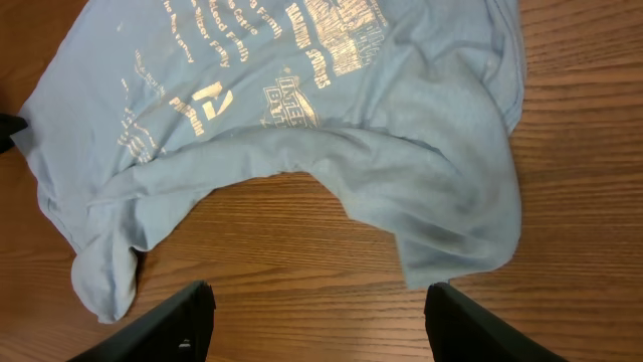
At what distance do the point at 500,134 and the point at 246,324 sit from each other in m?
0.325

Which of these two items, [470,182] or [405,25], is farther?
[405,25]

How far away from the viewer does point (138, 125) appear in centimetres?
39.9

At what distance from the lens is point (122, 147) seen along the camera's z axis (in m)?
0.415

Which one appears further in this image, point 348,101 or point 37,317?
point 37,317

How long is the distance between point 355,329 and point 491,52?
27.3 cm

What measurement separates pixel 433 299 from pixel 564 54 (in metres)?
0.237

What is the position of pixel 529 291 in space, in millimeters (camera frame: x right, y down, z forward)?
(170, 90, 260)

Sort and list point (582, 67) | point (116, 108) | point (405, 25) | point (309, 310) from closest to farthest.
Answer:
point (582, 67)
point (405, 25)
point (309, 310)
point (116, 108)

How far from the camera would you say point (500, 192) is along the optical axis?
0.780 ft

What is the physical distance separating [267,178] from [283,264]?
3.67 inches

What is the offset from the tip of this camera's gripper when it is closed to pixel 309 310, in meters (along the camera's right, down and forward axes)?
(-0.009, 0.102, 0.246)

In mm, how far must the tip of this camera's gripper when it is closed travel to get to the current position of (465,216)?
191

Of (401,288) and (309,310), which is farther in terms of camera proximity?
(309,310)

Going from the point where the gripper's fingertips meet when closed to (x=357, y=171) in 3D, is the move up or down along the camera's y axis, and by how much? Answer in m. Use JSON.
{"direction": "up", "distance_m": 0.042}

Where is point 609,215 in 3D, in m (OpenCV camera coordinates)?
(0.211, 0.026, 0.234)

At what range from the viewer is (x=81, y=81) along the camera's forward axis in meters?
0.432

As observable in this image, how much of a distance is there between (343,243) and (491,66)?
196 mm

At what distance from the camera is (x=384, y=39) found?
10.96 inches

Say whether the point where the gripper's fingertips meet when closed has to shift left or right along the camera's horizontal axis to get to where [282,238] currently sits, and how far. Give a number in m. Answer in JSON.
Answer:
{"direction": "left", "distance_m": 0.037}

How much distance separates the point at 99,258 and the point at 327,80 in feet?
1.239

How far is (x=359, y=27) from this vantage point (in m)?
0.285

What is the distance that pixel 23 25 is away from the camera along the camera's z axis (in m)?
0.464

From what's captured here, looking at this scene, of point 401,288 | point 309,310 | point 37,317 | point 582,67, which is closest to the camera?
point 582,67

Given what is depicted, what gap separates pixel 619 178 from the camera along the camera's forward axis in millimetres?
229

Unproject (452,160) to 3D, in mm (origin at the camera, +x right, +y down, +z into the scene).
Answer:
(101, -14, 244)

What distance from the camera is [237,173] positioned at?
337mm
